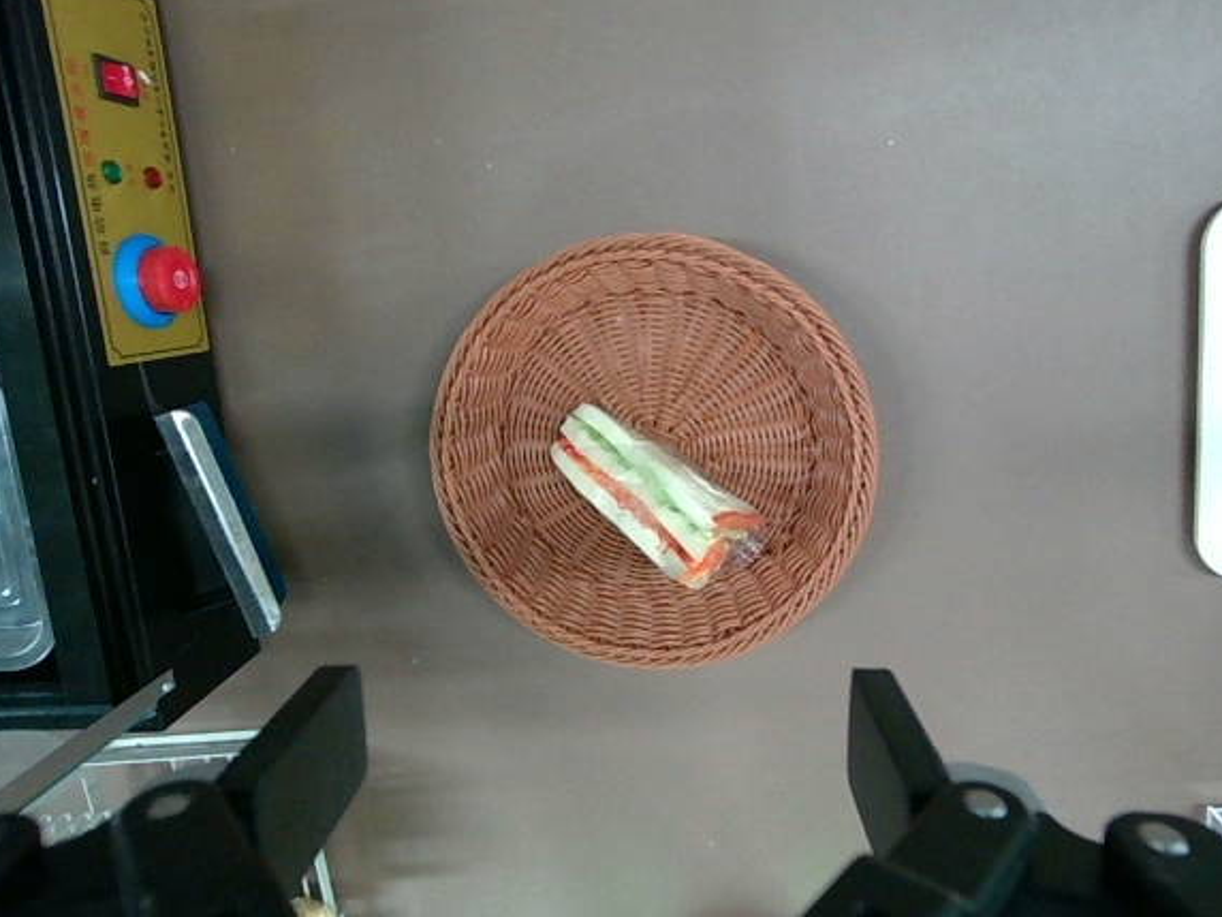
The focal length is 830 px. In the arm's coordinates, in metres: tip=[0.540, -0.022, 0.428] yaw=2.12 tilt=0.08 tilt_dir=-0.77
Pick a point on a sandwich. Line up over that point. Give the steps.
Sandwich: at (654, 499)
Where the gripper would land: (701, 379)
Gap right in the image: about -0.025 m
Gap up in the image: about -0.061 m
Image right, in the arm's axes = (cos(yaw), sin(yaw)) = (cos(2.12), sin(2.12)) = (-0.522, 0.853)
Image up, in the arm's axes = (-sin(yaw), cos(yaw)) = (-0.853, -0.522)
Move = gap right * image right + gap up * image up = -0.025 * (-0.522, 0.853) + (-0.061) * (-0.853, -0.522) = (0.065, 0.011) m
Goal = tip + move = (0.540, -0.022) + (0.065, 0.011) = (0.605, -0.011) m
Length of the move = sqrt(0.065^2 + 0.011^2) = 0.066 m
Lined up already (within 0.02 m)? 0.066 >= 0.02, so no
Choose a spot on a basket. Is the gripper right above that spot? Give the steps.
Basket: at (498, 533)
Where the gripper would land: (701, 379)
Gap right in the image: about -0.142 m
Gap up in the image: about -0.108 m
Image right, in the arm's axes = (cos(yaw), sin(yaw)) = (cos(2.12), sin(2.12)) = (-0.522, 0.853)
Image up, in the arm's axes = (-sin(yaw), cos(yaw)) = (-0.853, -0.522)
Move = gap right * image right + gap up * image up = -0.142 * (-0.522, 0.853) + (-0.108) * (-0.853, -0.522) = (0.166, -0.065) m
Goal = tip + move = (0.540, -0.022) + (0.166, -0.065) = (0.706, -0.087) m
Length of the move = sqrt(0.166^2 + (-0.065)^2) = 0.178 m
Lined up (within 0.02 m)? 0.178 >= 0.02, so no
